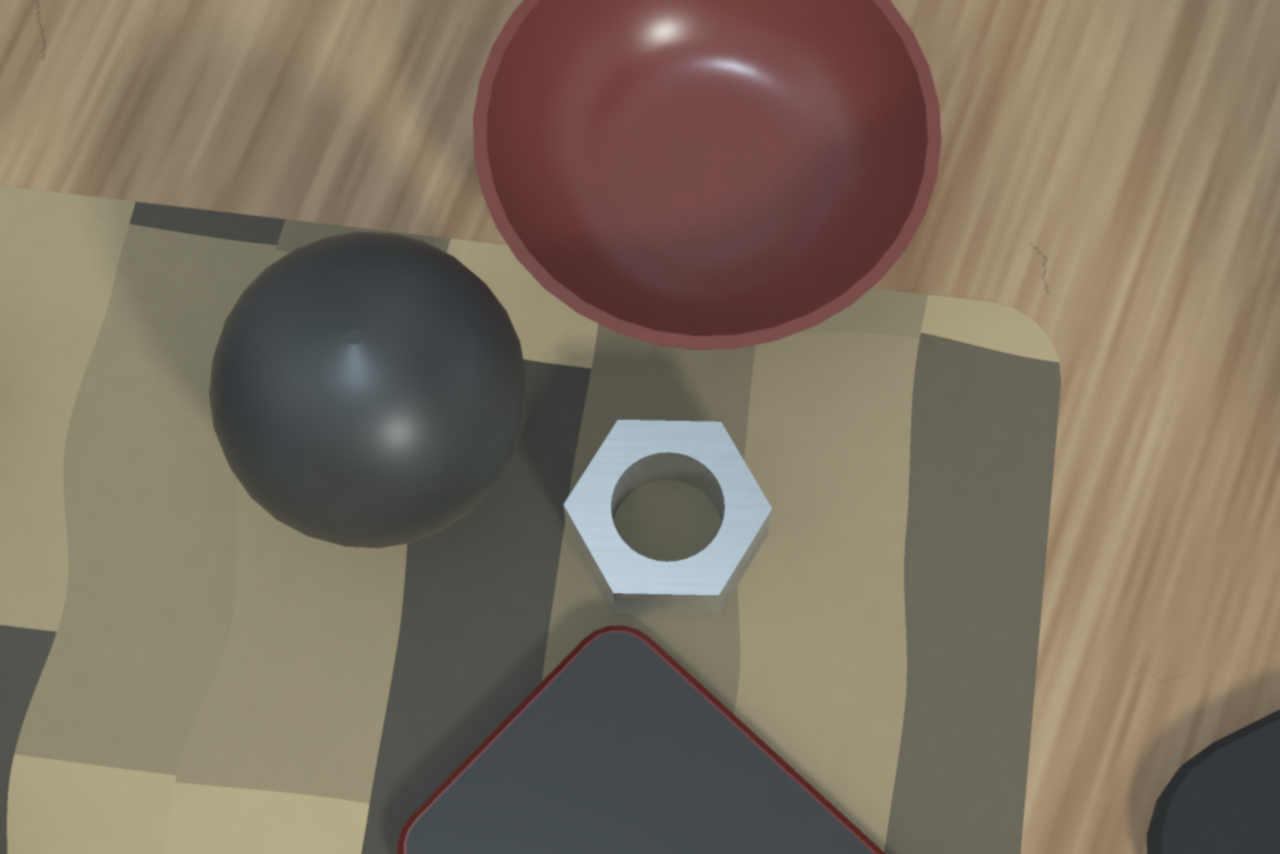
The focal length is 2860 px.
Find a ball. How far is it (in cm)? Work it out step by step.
Position in the image: (368, 390)
Edge pixels: (209, 390), (526, 390)
Span in the image = 526 - 209 = 317 px
Actual span ≈ 6.5 cm
Distance from the camera = focal length × actual span / span in the image = 2860 × 6.5 / 317 = 58.6 cm
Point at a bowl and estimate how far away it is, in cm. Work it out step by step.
Position in the image: (707, 159)
Edge pixels: (478, 175), (937, 175)
Span in the image = 937 - 478 = 459 px
Actual span ≈ 10.0 cm
Distance from the camera = focal length × actual span / span in the image = 2860 × 10.0 / 459 = 62.3 cm
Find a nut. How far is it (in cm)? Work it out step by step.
Position in the image: (681, 461)
Edge pixels: (565, 517), (769, 521)
Span in the image = √((769 - 565)² + (521 - 517)²) = 204 px
Actual span ≈ 4.3 cm
Distance from the camera = focal length × actual span / span in the image = 2860 × 4.3 / 204 = 60.3 cm
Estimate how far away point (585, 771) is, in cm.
60.4
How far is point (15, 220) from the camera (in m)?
0.652
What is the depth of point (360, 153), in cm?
65.7
